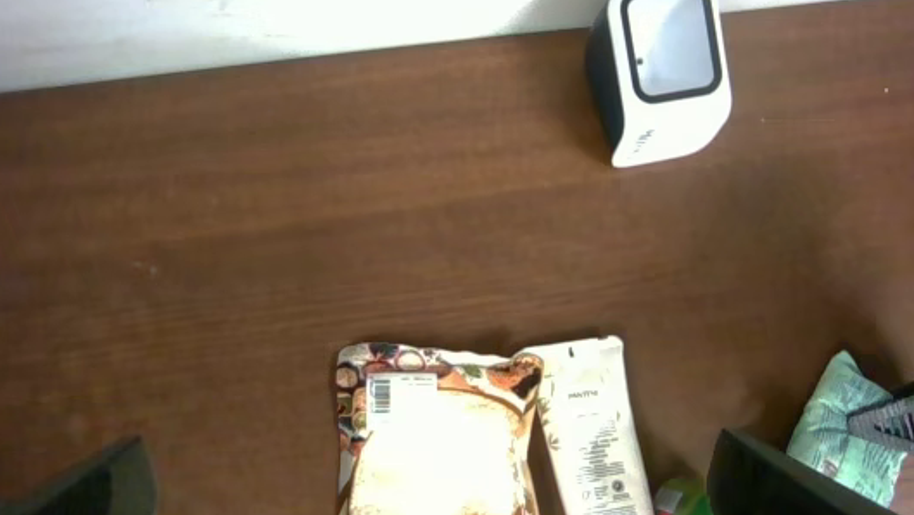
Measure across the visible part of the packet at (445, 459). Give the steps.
Physical size ≈ 12.8 cm
Edge pixels: (341, 459), (524, 459)
Size in pixels = 524 − 341 = 183 px
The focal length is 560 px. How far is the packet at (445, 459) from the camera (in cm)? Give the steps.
Distance = focal length × physical size / size in pixels = 560 × 12.8 / 183 = 39.2 cm
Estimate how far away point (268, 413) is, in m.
0.406
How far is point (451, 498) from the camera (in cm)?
38.0
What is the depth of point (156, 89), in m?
0.469
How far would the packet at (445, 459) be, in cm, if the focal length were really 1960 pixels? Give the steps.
Distance = focal length × physical size / size in pixels = 1960 × 12.8 / 183 = 137.1 cm
